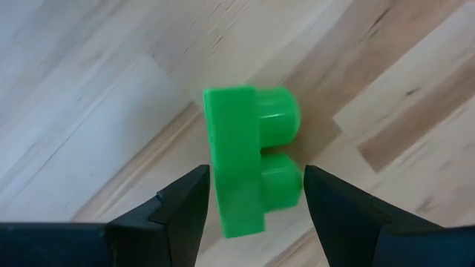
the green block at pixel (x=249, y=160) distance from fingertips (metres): 0.015
